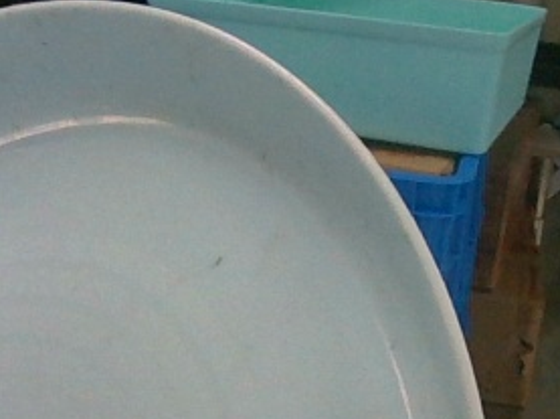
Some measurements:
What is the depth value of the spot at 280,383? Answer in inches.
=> 4.7 in
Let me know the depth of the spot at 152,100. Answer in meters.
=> 0.140 m
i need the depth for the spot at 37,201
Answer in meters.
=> 0.151 m
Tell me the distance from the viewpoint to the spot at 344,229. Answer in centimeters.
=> 11.6 cm
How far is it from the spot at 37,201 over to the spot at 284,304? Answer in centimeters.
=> 5.4 cm
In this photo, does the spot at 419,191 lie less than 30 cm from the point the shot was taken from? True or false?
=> false
